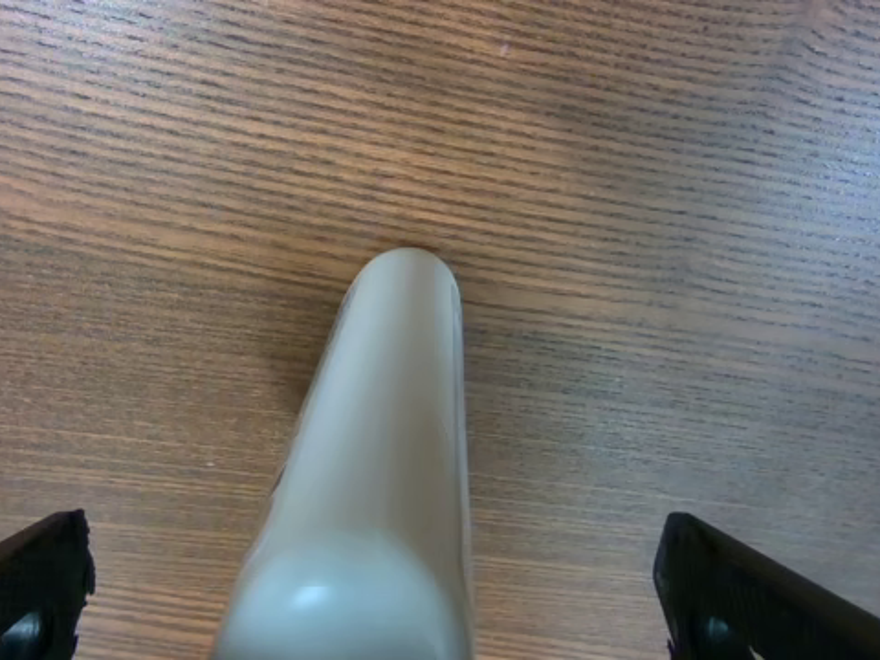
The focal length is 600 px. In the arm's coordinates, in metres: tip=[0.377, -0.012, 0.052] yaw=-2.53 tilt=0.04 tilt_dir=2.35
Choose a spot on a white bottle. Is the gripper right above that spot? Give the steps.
White bottle: pixel (352, 580)
Spot straight below the gripper: (372, 340)
Gap right in the image ≈ -0.002 m
Gap up in the image ≈ 0.018 m (measured parallel to the ground, though from here the point appears below the landing spot)
Image right, in the arm's axes = (cos(yaw), sin(yaw)) = (cos(-2.53), sin(-2.53)) = (-0.819, -0.574)
Image up, in the arm's axes = (-sin(yaw), cos(yaw)) = (0.574, -0.819)
Move = gap right * image right + gap up * image up = -0.002 * (-0.819, -0.574) + 0.018 * (0.574, -0.819) = (0.012, -0.014) m
Goal = tip + move = (0.377, -0.012) + (0.012, -0.014) = (0.389, -0.026) m
Length of the move = sqrt(0.012^2 + (-0.014)^2) = 0.018 m
Lined up (within 0.02 m)? 0.018 < 0.02, so yes
